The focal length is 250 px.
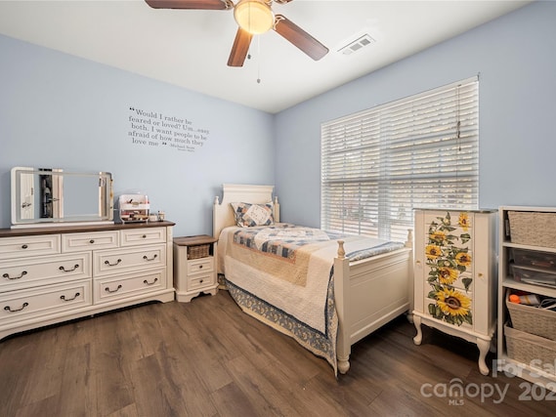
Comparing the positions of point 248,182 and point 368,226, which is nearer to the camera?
point 368,226

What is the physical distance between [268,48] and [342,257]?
202 centimetres

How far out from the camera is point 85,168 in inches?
102

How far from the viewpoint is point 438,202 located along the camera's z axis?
2.22m

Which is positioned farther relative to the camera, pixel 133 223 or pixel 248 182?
pixel 248 182

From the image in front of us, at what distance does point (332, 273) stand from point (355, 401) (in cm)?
71

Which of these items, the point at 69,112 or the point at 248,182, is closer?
the point at 69,112

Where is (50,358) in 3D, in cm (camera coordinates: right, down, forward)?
(-160, 106, 175)

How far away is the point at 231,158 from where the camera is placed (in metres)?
3.62

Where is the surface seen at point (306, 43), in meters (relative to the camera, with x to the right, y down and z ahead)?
(0.20, -1.19, 1.77)

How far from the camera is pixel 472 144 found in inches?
79.9

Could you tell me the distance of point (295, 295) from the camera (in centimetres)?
192

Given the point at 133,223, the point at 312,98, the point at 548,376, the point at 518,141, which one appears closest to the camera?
the point at 548,376

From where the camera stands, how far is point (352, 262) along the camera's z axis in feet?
5.50

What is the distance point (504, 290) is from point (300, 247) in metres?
1.42

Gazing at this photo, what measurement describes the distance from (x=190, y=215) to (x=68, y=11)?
84.5 inches

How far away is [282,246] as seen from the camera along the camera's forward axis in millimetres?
2130

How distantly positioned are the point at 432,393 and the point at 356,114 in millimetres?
2608

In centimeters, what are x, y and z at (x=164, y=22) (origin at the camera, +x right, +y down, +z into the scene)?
(-92, -151, 201)

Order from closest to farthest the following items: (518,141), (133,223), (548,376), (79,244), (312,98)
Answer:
(548,376), (518,141), (79,244), (133,223), (312,98)

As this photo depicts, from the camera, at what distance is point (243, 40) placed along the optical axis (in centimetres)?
174

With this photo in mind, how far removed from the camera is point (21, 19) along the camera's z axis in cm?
201

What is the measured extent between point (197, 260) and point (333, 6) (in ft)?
8.69
